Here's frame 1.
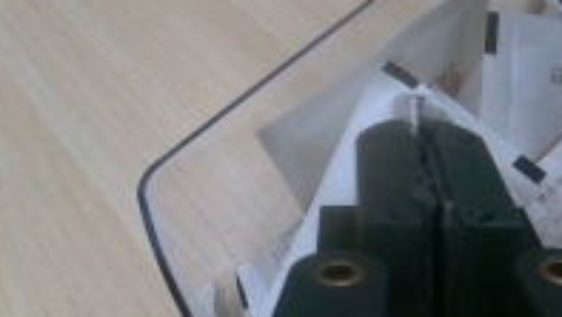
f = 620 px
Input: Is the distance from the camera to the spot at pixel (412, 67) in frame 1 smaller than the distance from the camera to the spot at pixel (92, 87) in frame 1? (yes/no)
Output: yes
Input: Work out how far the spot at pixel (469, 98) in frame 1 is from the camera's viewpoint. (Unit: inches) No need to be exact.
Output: 5
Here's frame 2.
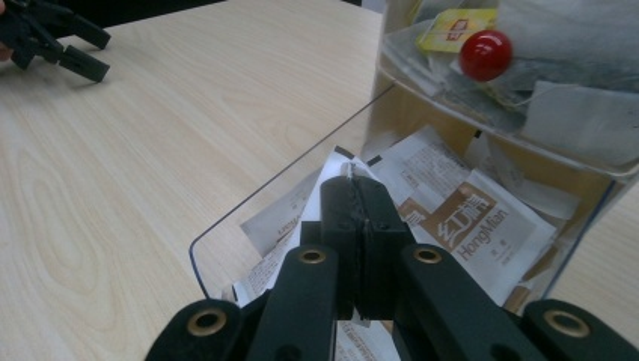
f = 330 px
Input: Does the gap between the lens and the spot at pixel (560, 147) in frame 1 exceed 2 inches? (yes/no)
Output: yes
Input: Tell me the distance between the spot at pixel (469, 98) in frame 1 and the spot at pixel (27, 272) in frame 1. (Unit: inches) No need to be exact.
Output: 5
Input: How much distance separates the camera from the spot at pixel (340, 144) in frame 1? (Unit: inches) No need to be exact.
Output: 5
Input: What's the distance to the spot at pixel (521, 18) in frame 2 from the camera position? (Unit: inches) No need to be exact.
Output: 4
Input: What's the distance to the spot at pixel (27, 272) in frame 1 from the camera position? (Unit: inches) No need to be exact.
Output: 7
